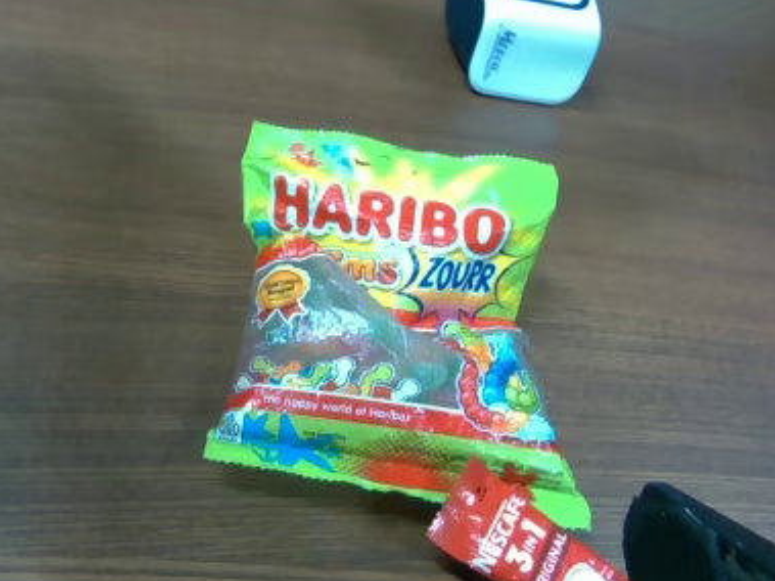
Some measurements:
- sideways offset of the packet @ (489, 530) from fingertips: right by 67 millimeters
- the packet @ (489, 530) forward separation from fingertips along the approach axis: 93 millimeters
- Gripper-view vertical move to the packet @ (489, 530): down
